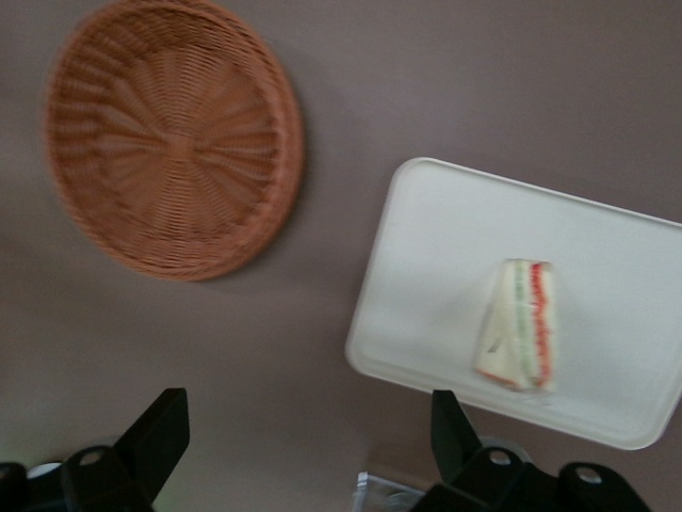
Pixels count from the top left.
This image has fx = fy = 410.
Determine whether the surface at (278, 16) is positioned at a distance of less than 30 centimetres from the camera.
No
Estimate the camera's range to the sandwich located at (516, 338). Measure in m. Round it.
0.48 metres from the camera.
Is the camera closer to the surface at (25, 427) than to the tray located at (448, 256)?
No
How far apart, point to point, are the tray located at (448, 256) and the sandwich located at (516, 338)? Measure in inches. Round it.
5 inches
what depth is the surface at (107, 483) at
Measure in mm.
Approximately 93 millimetres.
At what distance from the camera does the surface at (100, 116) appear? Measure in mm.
The depth is 477 millimetres.
